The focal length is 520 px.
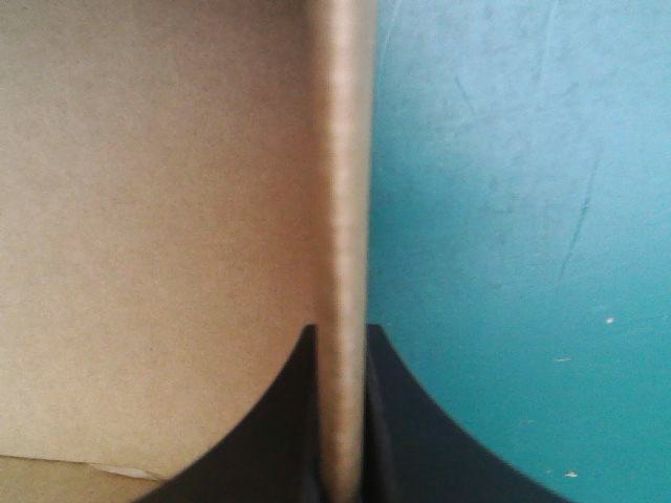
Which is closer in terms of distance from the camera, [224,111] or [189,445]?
[224,111]

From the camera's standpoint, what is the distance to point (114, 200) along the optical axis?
0.167m

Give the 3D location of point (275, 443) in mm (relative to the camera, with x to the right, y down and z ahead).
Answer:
(-8, 31, 73)

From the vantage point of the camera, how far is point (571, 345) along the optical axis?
0.598 ft

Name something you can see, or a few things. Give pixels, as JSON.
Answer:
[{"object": "wall", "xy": [345, 157]}]

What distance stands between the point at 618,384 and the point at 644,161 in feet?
0.262

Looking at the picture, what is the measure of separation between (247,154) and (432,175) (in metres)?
0.059

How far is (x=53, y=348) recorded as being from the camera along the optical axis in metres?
0.188

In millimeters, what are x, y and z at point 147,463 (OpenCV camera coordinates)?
(-72, 92, 202)

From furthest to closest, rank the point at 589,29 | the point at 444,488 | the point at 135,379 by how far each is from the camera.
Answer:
the point at 135,379, the point at 589,29, the point at 444,488

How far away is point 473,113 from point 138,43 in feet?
0.332

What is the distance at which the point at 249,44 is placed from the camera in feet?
0.491

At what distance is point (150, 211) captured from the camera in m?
0.168

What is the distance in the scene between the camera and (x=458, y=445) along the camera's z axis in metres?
0.072

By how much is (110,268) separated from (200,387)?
0.053m

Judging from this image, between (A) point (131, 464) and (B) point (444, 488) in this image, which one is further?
(A) point (131, 464)

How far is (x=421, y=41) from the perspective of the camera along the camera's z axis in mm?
154

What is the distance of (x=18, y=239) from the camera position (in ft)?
0.572
